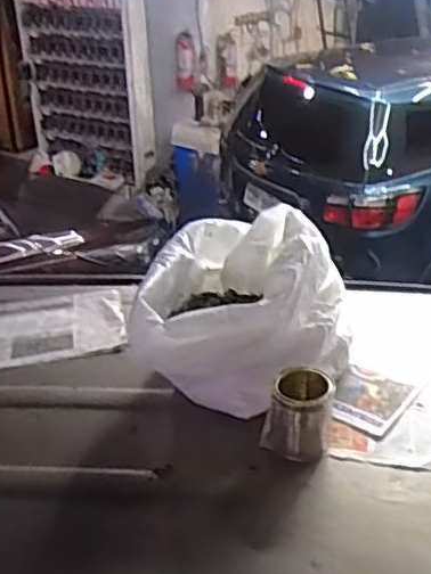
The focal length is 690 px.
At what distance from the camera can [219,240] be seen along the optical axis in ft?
4.77

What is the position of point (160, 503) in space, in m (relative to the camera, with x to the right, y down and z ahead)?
(-0.077, 0.317, 1.066)

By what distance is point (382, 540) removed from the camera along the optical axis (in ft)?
3.25

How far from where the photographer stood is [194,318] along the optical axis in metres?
1.17

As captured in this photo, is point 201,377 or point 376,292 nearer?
point 201,377

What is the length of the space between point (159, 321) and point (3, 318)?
23.13 inches

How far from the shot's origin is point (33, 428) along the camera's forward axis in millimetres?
1348

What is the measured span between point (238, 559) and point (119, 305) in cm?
75.9

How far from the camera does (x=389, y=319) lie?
61.45 inches

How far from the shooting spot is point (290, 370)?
116.1 centimetres

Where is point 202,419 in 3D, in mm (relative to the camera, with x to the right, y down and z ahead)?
(-18, 225, 1217)

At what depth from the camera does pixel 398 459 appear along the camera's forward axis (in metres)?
1.12

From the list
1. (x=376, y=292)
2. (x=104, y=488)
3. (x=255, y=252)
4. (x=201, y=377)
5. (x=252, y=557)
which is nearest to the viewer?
(x=252, y=557)

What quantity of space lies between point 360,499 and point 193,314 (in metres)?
0.39

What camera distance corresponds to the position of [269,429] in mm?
1180

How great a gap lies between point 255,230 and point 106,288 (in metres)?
0.49

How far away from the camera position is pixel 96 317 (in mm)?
1584

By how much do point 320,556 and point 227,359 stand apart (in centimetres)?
34.8

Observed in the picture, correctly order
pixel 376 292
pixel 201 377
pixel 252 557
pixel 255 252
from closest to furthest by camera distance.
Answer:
pixel 252 557 < pixel 201 377 < pixel 255 252 < pixel 376 292

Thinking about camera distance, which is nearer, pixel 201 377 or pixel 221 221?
pixel 201 377

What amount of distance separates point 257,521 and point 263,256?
53.2 cm

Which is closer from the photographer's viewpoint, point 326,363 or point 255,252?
point 326,363

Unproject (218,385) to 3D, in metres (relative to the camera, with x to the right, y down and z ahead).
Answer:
(0.009, 0.166, 1.206)
